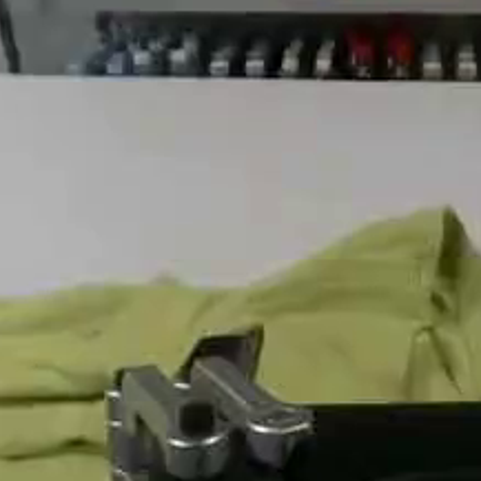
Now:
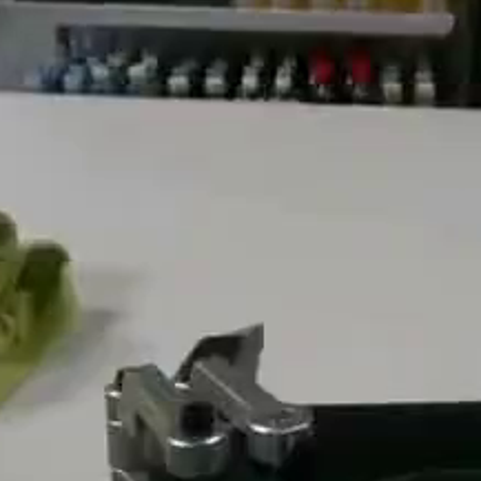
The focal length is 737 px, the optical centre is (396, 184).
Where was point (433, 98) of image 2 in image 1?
[476, 77]
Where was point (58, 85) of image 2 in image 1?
[101, 71]
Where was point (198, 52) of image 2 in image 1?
[239, 35]
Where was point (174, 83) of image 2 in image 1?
[214, 67]
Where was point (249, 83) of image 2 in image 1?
[289, 65]
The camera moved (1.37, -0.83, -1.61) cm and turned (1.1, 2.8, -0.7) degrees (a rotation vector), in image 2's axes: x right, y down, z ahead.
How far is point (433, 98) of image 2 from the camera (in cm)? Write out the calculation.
Same point in image 1: (476, 77)
Lens distortion: small
Without the rotation = (476, 77) rotated by (-1.1, -2.8, 0.7) degrees = (441, 93)
Parallax in x = 441 − 433 = 8 px, too small to triangulate
Depth ≈ 149.5 cm
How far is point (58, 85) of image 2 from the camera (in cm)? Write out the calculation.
Same point in image 1: (101, 71)
Lens distortion: small
Without the rotation = (101, 71) rotated by (-1.1, -2.8, 0.7) degrees = (61, 79)
Parallax in y = 79 − 85 = -6 px, too small to triangulate
Depth ≈ 149.5 cm
